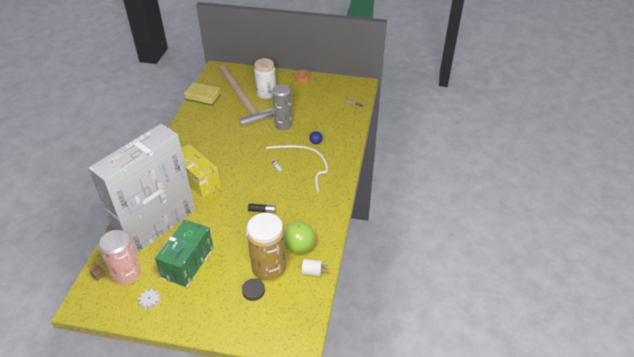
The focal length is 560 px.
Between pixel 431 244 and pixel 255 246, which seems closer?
pixel 255 246

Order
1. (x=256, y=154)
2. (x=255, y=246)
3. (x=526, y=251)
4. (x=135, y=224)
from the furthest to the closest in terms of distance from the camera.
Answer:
1. (x=526, y=251)
2. (x=256, y=154)
3. (x=135, y=224)
4. (x=255, y=246)

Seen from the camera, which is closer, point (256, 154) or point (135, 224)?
point (135, 224)

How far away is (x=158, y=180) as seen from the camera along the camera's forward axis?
1290 mm

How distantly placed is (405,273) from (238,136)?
0.907 m

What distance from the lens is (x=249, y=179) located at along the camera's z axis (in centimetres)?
153.0

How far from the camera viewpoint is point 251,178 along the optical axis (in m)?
1.532

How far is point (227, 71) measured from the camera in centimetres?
185.8

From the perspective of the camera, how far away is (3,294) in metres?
2.107

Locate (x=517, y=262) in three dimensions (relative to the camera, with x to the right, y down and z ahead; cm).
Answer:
(78.4, 32.8, 220.4)

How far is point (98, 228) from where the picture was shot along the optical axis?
2.336 meters

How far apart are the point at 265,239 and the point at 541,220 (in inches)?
61.83

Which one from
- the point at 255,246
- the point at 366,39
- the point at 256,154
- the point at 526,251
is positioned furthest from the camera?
the point at 526,251

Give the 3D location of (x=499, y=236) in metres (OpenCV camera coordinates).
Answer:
(0.745, 0.238, 2.297)

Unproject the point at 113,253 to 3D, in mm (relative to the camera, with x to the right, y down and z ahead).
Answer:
(-434, 159, 1203)

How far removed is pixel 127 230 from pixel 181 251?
0.463ft

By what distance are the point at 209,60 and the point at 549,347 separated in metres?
1.536

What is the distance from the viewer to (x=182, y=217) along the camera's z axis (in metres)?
1.424

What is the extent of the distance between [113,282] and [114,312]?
0.083 meters

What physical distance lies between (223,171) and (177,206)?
8.03 inches

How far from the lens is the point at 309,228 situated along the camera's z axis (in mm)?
1324

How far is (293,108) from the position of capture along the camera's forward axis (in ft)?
5.754
